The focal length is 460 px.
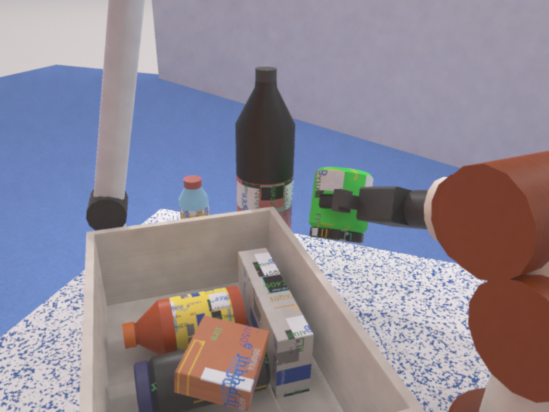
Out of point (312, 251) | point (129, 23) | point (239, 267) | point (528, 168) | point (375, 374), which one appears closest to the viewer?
point (528, 168)

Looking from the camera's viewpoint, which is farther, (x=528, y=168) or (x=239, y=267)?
(x=239, y=267)

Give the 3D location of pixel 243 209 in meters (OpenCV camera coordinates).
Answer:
(-0.046, 0.005, 0.702)

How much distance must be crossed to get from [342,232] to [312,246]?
0.633 feet

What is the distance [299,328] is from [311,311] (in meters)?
0.07

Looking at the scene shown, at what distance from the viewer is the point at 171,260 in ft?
2.16

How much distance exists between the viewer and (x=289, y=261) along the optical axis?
61.6 cm

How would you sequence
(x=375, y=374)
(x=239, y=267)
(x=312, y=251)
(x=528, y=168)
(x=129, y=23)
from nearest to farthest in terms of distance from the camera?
(x=528, y=168) → (x=375, y=374) → (x=129, y=23) → (x=239, y=267) → (x=312, y=251)

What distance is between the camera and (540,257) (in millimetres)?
343

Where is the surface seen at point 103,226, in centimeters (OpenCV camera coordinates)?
(-23.1, 2.7, 62.9)

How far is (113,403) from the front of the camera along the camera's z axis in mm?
510

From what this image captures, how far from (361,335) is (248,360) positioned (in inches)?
4.43

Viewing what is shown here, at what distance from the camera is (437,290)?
2.332 feet

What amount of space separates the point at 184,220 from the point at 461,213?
37.9 centimetres

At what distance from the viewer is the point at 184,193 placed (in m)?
0.78

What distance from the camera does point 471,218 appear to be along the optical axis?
0.38m

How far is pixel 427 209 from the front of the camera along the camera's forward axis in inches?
20.06

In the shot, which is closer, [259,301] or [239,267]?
[259,301]

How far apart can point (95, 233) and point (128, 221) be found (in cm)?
177.8

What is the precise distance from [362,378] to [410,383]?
130 mm

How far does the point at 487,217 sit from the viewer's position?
367mm

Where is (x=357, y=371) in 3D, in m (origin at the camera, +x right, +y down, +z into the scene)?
(0.082, 0.164, 0.458)

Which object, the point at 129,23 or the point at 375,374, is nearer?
the point at 375,374
